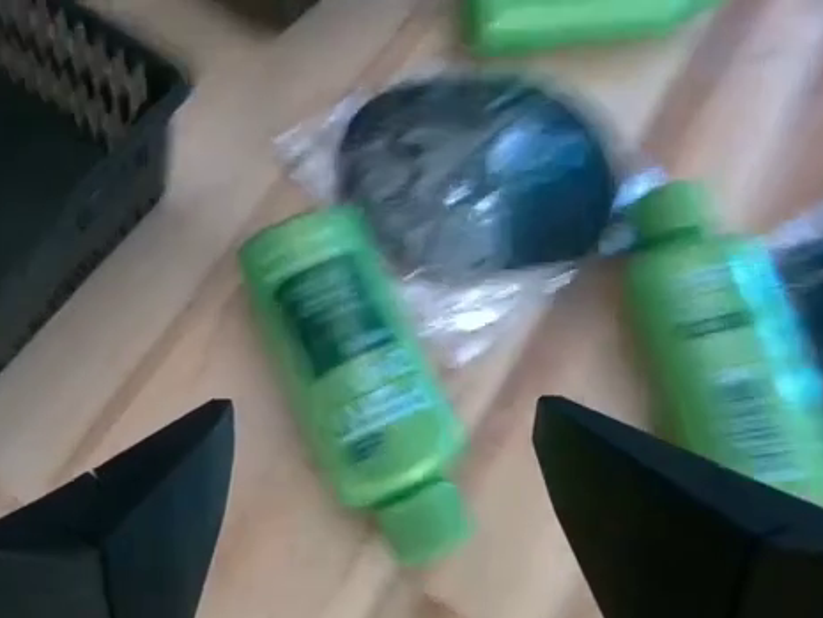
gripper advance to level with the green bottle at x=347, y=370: 4.3 centimetres
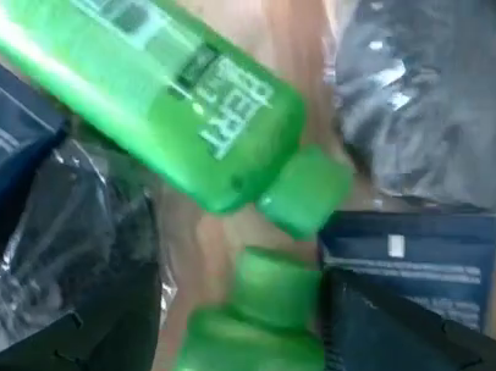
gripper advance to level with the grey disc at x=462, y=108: 0.7 centimetres
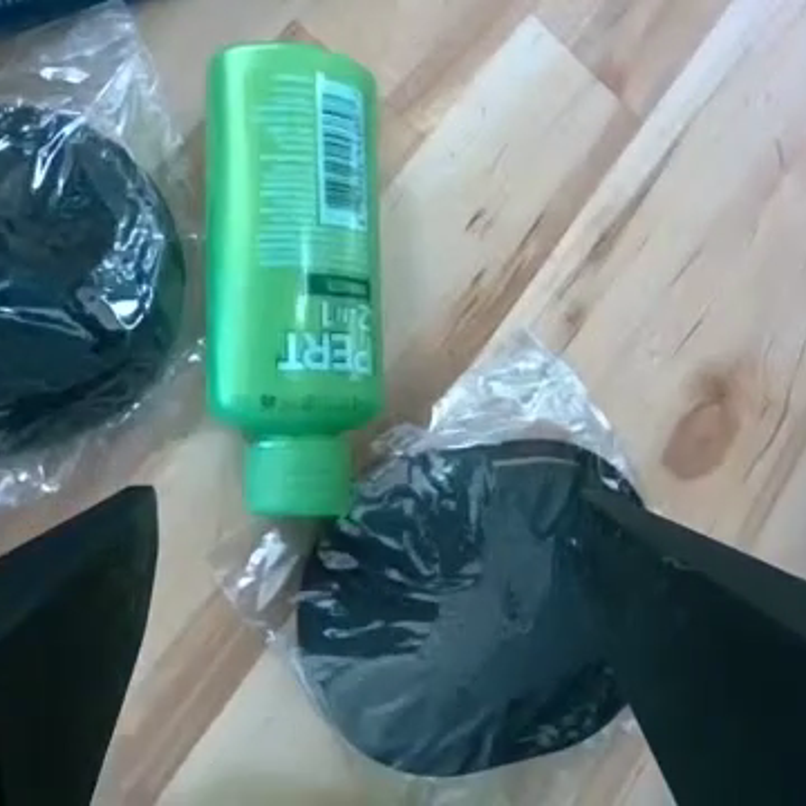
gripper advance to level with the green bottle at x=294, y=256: 4.9 centimetres
